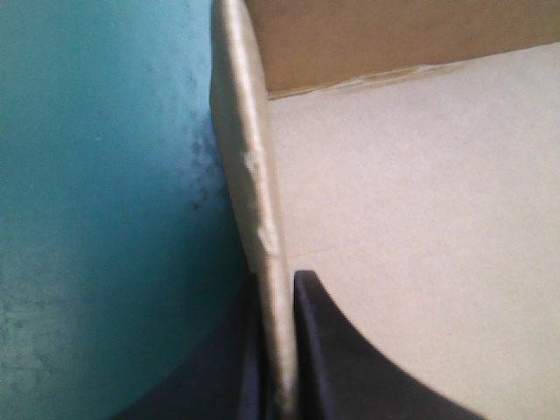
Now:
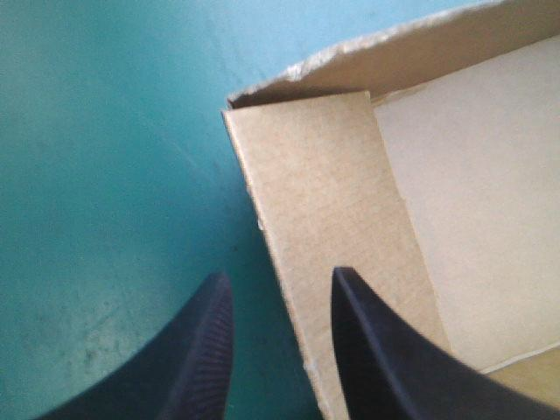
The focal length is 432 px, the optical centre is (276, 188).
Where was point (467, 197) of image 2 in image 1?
[504, 198]
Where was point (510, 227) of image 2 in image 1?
[547, 248]
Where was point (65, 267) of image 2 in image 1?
out of view
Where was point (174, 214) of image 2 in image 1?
[87, 135]
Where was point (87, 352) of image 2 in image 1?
out of view
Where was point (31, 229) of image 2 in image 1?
out of view
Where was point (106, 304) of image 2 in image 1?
out of view
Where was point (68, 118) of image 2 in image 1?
out of view
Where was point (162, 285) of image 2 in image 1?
[43, 241]
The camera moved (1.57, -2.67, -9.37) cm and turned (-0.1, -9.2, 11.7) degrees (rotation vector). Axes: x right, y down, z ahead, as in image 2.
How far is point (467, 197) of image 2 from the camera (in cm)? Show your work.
In image 1: (504, 198)
Lens distortion: small
Without the rotation = (504, 198) rotated by (0.1, 9.2, -11.7) degrees = (598, 139)
Disparity in x = 598 - 467 = 131 px
Pixels from centre = 598 - 276 = 322 px
Depth = (focal length * move right - pixels from centre * move ahead) / disparity = (432 * 1.57 - 322 * (-9.37)) / 131 = (678.24 - (-3017.14)) / 131 = 3695.38 / 131 = 28.2 cm
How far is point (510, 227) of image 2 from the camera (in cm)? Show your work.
In image 1: (547, 248)
Lens distortion: small
Without the rotation = (547, 248) rotated by (0.1, 9.2, -11.7) degrees = (663, 184)
Disparity in x = 663 - 510 = 153 px
Pixels from centre = 663 - 276 = 387 px
Depth = (focal length * move right - pixels from centre * move ahead) / disparity = (432 * 1.57 - 387 * (-9.37)) / 153 = (678.24 - (-3626.19)) / 153 = 4304.43 / 153 = 28.1 cm
